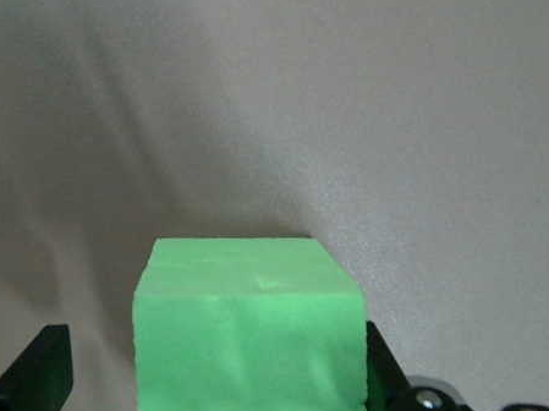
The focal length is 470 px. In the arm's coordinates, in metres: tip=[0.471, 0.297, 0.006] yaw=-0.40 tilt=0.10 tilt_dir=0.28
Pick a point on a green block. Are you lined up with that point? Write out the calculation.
Green block: pixel (248, 325)
Spot straight below the gripper: (211, 328)
Offset right in the image ≈ 0.008 m
Offset up in the image ≈ 0.019 m
Image right, in the arm's axes = (cos(yaw), sin(yaw)) = (cos(-0.40), sin(-0.40)) = (0.921, -0.389)
Image up, in the arm's axes = (-sin(yaw), cos(yaw)) = (0.389, 0.921)
Move = offset right · image right + offset up · image up = 0.008 · (0.921, -0.389) + 0.019 · (0.389, 0.921) = (0.015, 0.014) m
Goal = tip + move = (0.471, 0.297) + (0.015, 0.014) = (0.486, 0.311) m
Length of the move = √(0.015² + 0.014²) = 0.021 m
Lined up (within 0.02 m)? 0.021 ≥ 0.02, so no
